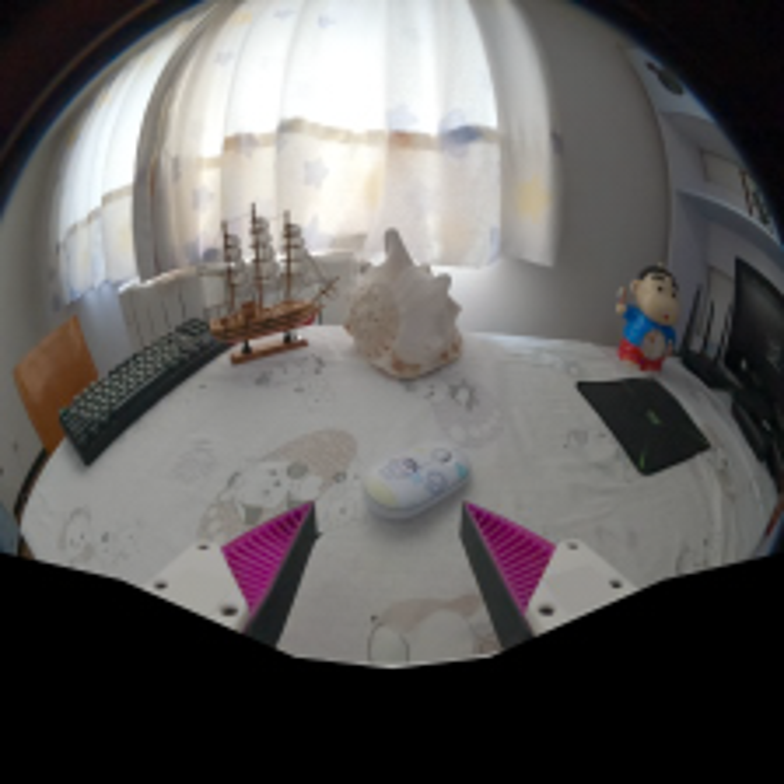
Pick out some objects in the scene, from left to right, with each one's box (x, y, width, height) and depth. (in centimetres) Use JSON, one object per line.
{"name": "wooden model ship", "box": [210, 206, 126, 158], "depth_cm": 41.9}
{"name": "large conch shell", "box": [343, 231, 119, 147], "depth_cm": 39.8}

